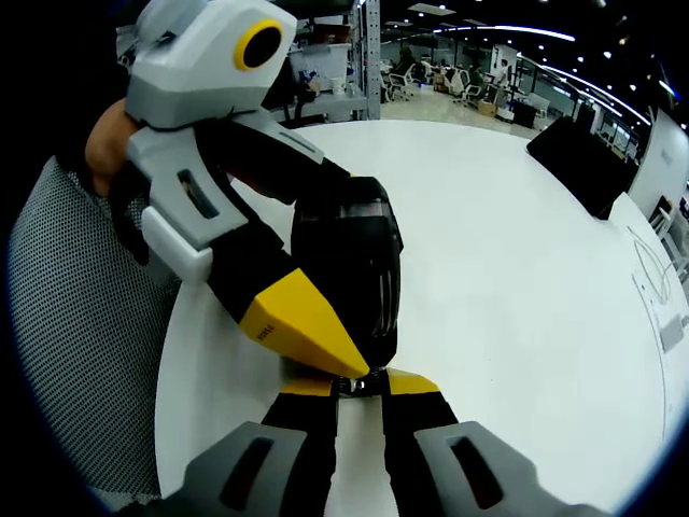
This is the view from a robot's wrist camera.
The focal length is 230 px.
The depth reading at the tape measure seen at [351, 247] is 3.2 inches.
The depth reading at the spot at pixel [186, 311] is 5.9 inches.
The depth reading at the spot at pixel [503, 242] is 7.1 inches.
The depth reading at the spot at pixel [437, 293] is 6.0 inches.
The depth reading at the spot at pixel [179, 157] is 2.4 inches.
